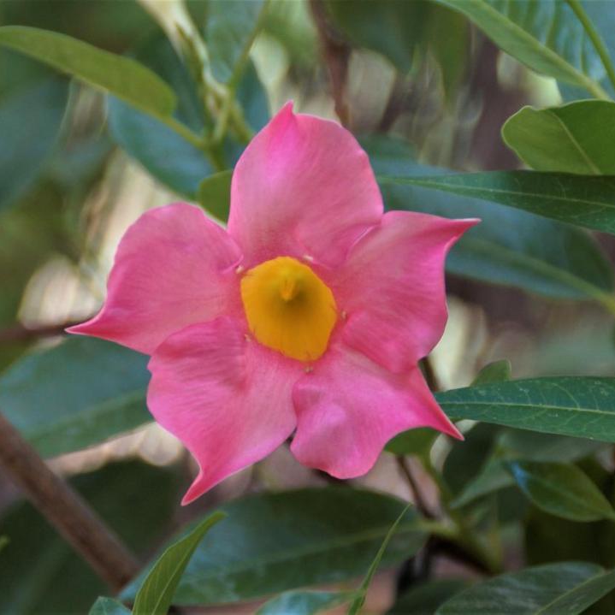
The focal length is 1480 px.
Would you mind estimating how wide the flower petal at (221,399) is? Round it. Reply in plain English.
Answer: 3 cm wide.
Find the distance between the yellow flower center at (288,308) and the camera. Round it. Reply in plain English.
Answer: I'd say 29 cm.
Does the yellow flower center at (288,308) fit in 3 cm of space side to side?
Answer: Yep.
